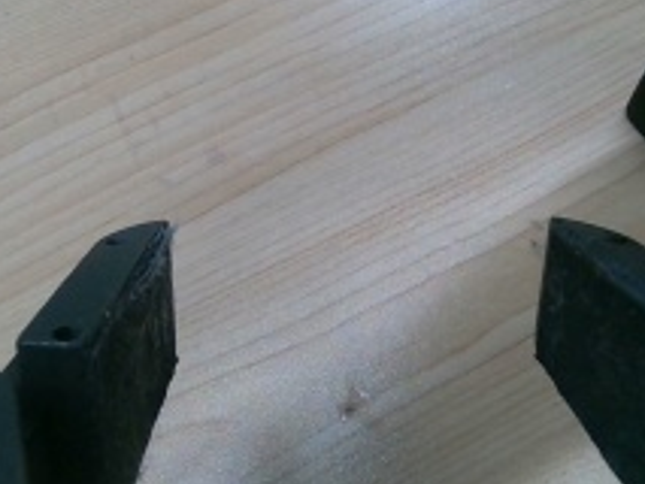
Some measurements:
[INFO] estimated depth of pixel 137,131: 19.6 centimeters
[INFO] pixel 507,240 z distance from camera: 16.6 centimeters
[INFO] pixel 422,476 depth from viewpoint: 14.0 centimeters
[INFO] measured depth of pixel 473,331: 15.5 centimeters
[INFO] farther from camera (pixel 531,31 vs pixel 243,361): Pixel 531,31
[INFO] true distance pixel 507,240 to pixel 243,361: 7.2 centimeters
